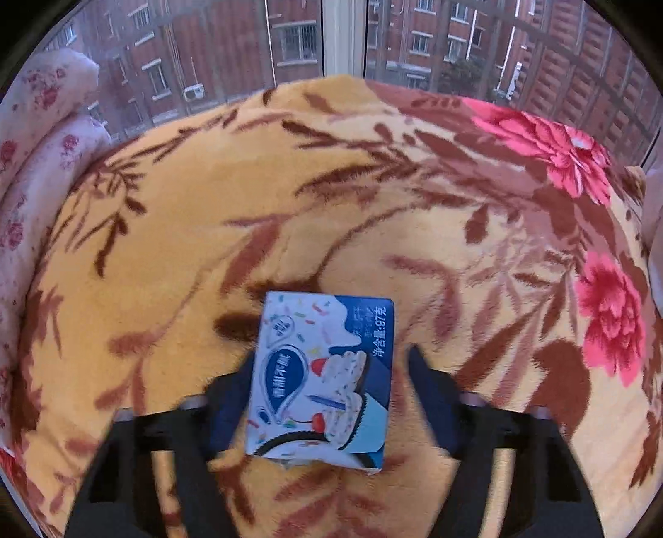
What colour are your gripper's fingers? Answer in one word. Black
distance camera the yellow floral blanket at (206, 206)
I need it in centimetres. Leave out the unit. 19.2
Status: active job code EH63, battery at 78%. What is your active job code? Your active job code is EH63.
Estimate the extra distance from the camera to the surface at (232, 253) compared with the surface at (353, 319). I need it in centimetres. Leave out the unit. 7.0
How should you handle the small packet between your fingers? Grip it gently by its sides so that you don't crush it.
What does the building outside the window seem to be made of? Reddish brick
